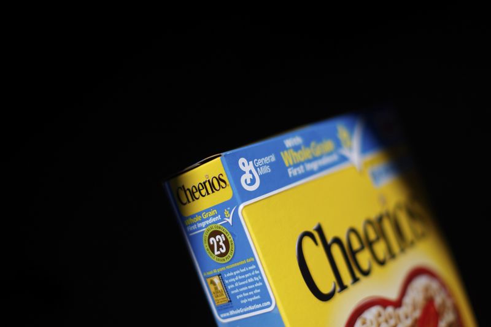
Prompt: What is the distance between the camera and the cereal box located at [319, 231]?
Response: 52.0cm.

Prompt: how far away is pixel [264, 265] from the cereal box located at [319, 231]
Response: 6.2cm.

Prompt: Depth-wise, how much farther is pixel [30, 7] than pixel [229, 215]?
Response: 16.4cm.

Prompt: Pixel [264, 265] is less than 70cm from camera, true?
Response: Yes.

Prompt: how far between pixel [229, 215] and pixel [328, 275]
Response: 8.6cm.

Prompt: Depth of pixel [328, 275] from the viewer?
Response: 51.4cm.

